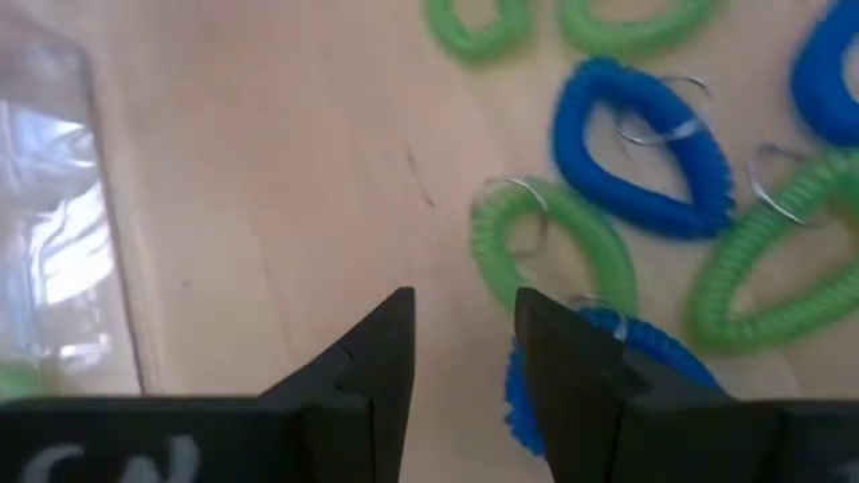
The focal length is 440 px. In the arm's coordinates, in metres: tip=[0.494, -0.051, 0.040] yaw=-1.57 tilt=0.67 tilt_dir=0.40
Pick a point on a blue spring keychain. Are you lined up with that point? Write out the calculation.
Blue spring keychain: pixel (827, 108)
Where the gripper would land if lowered straight down: (487, 321)
Gap right in the image ≈ 0.094 m
Gap up in the image ≈ 0.054 m
Image right, in the arm's axes = (cos(yaw), sin(yaw)) = (cos(-1.57), sin(-1.57)) = (0.001, -1.000)
Image up, in the arm's axes = (-sin(yaw), cos(yaw)) = (1.000, 0.001)
Move = gap right × image right + gap up × image up = 0.094 × (0.001, -1.000) + 0.054 × (1.000, 0.001) = (0.054, -0.094) m
Target = tip + move = (0.494, -0.051) + (0.054, -0.094) = (0.548, -0.145) m
Distance to move = √(0.054² + (-0.094)²) = 0.108 m
Lined up (within 0.02 m)? 0.108 ≥ 0.02, so no
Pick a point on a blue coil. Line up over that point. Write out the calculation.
Blue coil: pixel (607, 82)
Where the gripper would land if lowered straight down: (487, 321)
Gap right in the image ≈ 0.041 m
Gap up in the image ≈ 0.070 m
Image right, in the arm's axes = (cos(yaw), sin(yaw)) = (cos(-1.57), sin(-1.57)) = (0.001, -1.000)
Image up, in the arm's axes = (-sin(yaw), cos(yaw)) = (1.000, 0.001)
Move = gap right × image right + gap up × image up = 0.041 × (0.001, -1.000) + 0.070 × (1.000, 0.001) = (0.070, -0.041) m
Target = tip + move = (0.494, -0.051) + (0.070, -0.041) = (0.564, -0.092) m
Distance to move = √(0.070² + (-0.041)²) = 0.081 m
Lined up to begin with (within 0.02 m)? 0.081 ≥ 0.02, so no
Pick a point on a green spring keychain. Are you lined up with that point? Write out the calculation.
Green spring keychain: pixel (824, 180)
Where the gripper would land if lowered straight down: (487, 321)
Gap right in the image ≈ 0.093 m
Gap up in the image ≈ 0.035 m
Image right, in the arm's axes = (cos(yaw), sin(yaw)) = (cos(-1.57), sin(-1.57)) = (0.001, -1.000)
Image up, in the arm's axes = (-sin(yaw), cos(yaw)) = (1.000, 0.001)
Move = gap right × image right + gap up × image up = 0.093 × (0.001, -1.000) + 0.035 × (1.000, 0.001) = (0.035, -0.093) m
Target = tip + move = (0.494, -0.051) + (0.035, -0.093) = (0.529, -0.144) m
Distance to move = √(0.035² + (-0.093)²) = 0.099 m
Lined up (within 0.02 m)? 0.099 ≥ 0.02, so no
